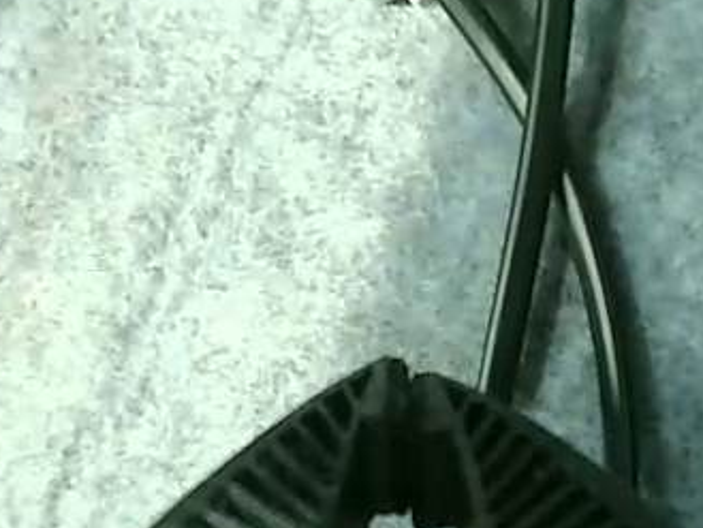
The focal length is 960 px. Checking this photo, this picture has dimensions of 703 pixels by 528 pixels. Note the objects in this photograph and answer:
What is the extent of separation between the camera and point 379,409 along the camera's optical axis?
115 mm

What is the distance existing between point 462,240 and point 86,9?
0.098 metres

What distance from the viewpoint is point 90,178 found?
195 mm

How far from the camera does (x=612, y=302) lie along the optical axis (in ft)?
0.443

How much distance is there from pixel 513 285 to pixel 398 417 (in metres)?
0.032

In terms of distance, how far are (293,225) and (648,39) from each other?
0.222 feet

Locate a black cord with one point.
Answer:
(545, 78)

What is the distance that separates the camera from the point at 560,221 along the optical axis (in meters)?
0.140

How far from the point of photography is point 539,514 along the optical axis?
0.098 meters

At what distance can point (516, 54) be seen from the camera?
0.472ft

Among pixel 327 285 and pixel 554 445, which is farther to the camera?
pixel 327 285

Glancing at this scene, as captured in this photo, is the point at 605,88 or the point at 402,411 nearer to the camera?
the point at 402,411

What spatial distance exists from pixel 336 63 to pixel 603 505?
0.324 ft

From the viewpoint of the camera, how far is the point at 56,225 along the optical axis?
198mm

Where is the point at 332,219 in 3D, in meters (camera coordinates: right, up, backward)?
(-0.003, 0.008, -0.166)

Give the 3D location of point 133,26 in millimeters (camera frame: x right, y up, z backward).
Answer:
(-42, 46, -196)

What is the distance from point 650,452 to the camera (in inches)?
5.23
